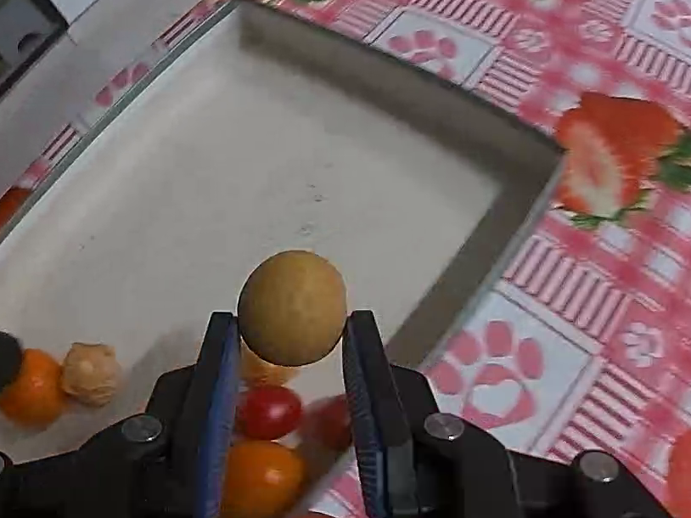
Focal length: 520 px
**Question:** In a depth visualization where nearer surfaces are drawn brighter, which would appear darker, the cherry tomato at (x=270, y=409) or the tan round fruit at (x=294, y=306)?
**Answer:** The cherry tomato

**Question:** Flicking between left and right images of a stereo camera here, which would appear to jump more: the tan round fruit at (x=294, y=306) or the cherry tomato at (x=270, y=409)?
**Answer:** The tan round fruit

